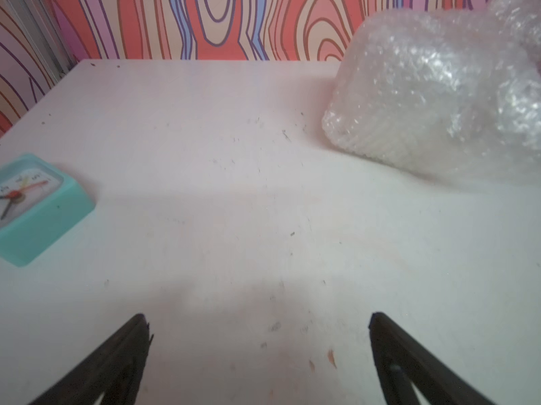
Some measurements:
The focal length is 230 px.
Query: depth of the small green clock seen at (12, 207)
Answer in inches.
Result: 5.6 in.
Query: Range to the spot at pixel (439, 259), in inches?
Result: 7.0 in.
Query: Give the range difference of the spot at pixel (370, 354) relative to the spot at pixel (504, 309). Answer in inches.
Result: -0.9 in.
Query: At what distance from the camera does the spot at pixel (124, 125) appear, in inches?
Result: 9.9 in.
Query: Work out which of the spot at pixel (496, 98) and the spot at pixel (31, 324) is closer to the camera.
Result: The spot at pixel (31, 324).
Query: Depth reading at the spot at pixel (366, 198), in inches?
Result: 8.2 in.
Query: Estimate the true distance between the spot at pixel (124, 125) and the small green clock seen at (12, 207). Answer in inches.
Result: 5.5 in.
